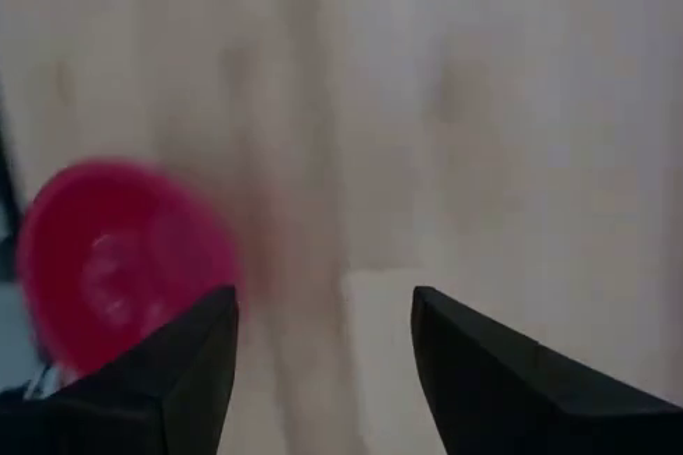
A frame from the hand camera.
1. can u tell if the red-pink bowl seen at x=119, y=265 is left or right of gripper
left
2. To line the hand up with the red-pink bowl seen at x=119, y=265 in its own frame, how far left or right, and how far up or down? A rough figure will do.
left by 11 cm and down by 6 cm
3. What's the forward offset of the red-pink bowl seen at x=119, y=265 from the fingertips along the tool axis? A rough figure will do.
14 cm
